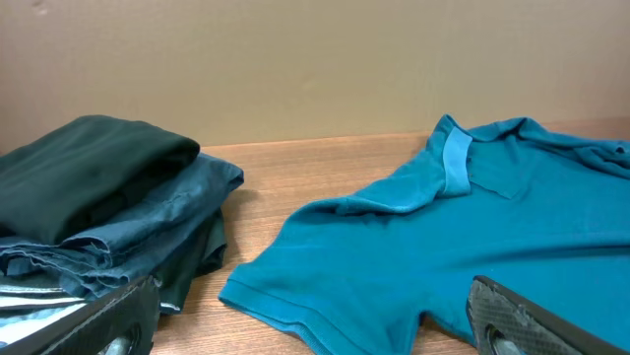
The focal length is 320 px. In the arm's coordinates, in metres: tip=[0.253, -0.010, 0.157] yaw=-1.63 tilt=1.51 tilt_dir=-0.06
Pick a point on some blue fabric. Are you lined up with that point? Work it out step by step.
Blue fabric: pixel (502, 207)
Spot straight below the gripper: below the image
Gap right in the image ≈ 0.233 m
Gap up in the image ≈ 0.267 m
Image right, in the arm's axes = (cos(yaw), sin(yaw)) = (cos(-1.63), sin(-1.63)) = (-0.059, -0.998)
Image up, in the arm's axes = (-sin(yaw), cos(yaw)) = (0.998, -0.059)
Move = gap right * image right + gap up * image up = 0.233 * (-0.059, -0.998) + 0.267 * (0.998, -0.059) = (0.253, -0.248) m
Target = tip + move = (0.253, -0.010) + (0.253, -0.248) = (0.506, -0.258) m
Length of the move = sqrt(0.253^2 + (-0.248)^2) = 0.354 m
Lined up (within 0.02 m)? 0.354 >= 0.02, so no
